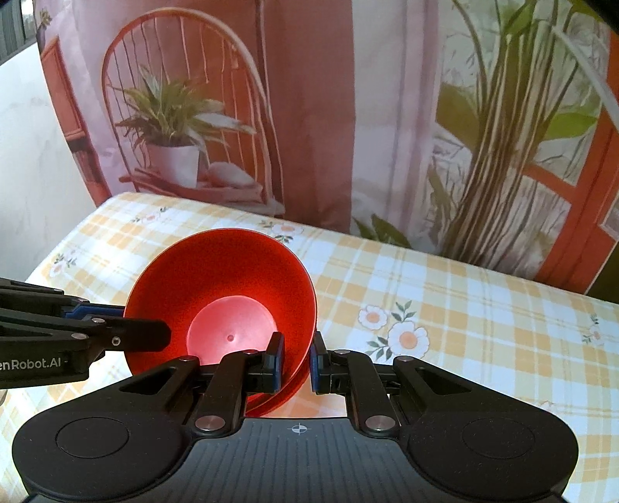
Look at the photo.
What is the distance between the camera and the yellow-and-white checked floral tablecloth at (x=464, y=310)?
A. 0.378 m
B. 0.250 m
B
What is the distance between the camera and pixel (x=90, y=98)?
A. 0.122 m
B. 0.436 m
C. 0.064 m
D. 0.230 m
B
What is the distance between the camera and pixel (x=255, y=266)?
A. 0.183 m
B. 0.644 m
C. 0.343 m
A
What is the distance between the camera and pixel (x=336, y=341)?
A. 0.352 m
B. 0.241 m
B
